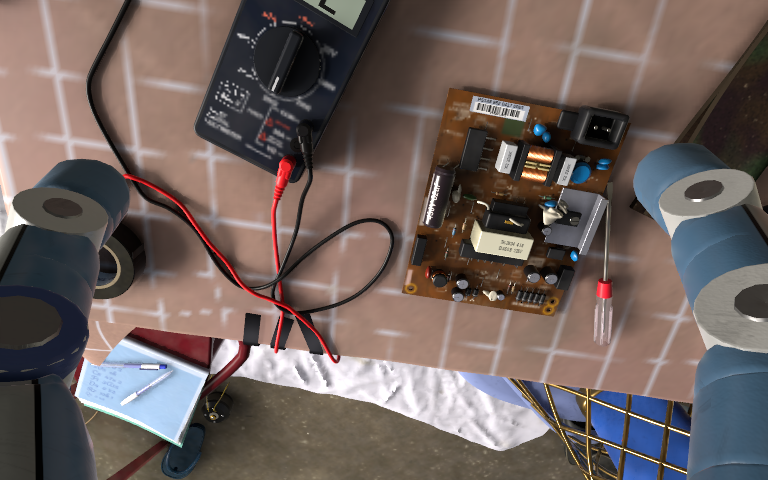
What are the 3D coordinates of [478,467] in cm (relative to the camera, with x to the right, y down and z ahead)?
(30.4, 73.1, 148.2)

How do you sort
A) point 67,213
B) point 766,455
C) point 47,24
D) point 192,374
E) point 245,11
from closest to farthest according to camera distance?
1. point 766,455
2. point 67,213
3. point 245,11
4. point 47,24
5. point 192,374

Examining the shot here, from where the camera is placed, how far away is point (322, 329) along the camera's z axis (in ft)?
1.20

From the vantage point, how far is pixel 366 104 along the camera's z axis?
29.4 centimetres

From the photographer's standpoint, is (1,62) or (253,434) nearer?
(1,62)

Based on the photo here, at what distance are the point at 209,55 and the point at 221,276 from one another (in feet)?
0.51

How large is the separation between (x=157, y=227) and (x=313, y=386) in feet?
3.56

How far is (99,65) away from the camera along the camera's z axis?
0.929 ft

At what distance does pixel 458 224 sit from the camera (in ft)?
1.06

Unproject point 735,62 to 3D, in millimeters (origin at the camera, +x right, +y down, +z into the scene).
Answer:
(218, -110, 286)

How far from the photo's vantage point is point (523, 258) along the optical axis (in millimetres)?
314

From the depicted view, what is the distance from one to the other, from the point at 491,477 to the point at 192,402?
3.414 ft

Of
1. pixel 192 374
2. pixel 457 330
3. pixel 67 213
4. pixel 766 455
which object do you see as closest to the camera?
pixel 766 455

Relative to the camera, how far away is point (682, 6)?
273 millimetres

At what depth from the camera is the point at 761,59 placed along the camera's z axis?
27.5 cm

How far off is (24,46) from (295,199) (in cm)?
18.4

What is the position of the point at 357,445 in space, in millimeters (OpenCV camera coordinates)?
(-82, 640, 1437)

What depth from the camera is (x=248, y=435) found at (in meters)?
1.42

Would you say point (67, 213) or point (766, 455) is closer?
point (766, 455)

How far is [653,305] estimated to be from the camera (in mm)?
359

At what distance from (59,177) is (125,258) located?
0.800ft

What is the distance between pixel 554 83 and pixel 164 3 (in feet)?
0.79

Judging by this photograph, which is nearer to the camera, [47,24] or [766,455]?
[766,455]
